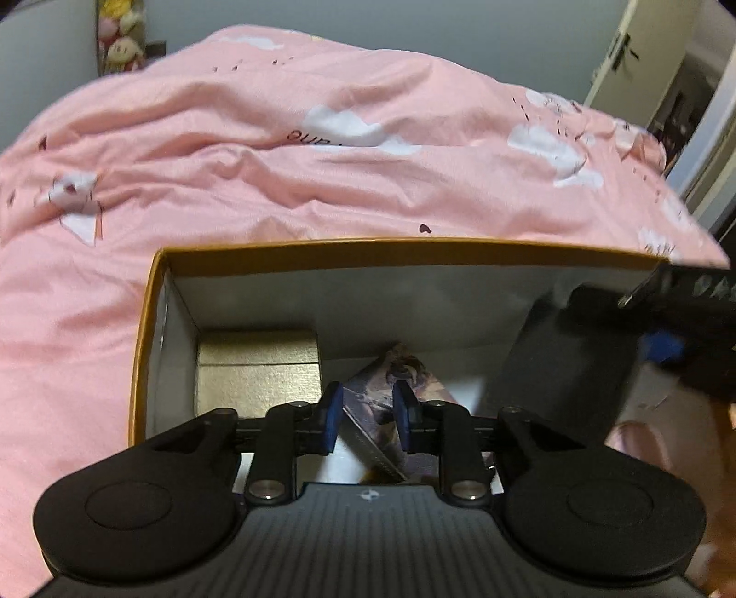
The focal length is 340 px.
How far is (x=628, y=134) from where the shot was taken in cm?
69.2

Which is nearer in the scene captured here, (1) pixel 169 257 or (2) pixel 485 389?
(1) pixel 169 257

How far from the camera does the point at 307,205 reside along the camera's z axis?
0.961 ft

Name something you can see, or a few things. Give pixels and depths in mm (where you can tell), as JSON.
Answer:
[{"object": "gold box", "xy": [258, 373], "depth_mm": 146}, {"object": "pink quilt", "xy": [276, 161], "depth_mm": 284}, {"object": "open cardboard box", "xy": [152, 331], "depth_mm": 97}, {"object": "tilted printed card pack", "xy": [391, 382]}]

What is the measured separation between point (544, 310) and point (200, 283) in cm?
17.3

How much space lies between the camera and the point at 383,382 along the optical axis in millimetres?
185

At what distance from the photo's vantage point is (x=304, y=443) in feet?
0.32

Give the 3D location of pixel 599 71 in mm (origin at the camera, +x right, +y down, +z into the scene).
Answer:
(1233, -1267, 1184)

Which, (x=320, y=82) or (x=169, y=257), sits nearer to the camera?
(x=169, y=257)

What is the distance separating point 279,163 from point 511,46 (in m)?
1.75

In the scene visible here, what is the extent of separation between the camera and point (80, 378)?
13.2 centimetres

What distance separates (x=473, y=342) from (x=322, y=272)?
0.13 meters

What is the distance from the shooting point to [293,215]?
0.928 ft

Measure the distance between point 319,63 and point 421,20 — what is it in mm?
1315

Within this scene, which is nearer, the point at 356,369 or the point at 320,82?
the point at 356,369

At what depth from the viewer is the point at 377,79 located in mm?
356

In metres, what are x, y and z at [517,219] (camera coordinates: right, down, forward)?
(0.156, -0.092, 0.329)

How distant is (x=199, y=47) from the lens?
510mm
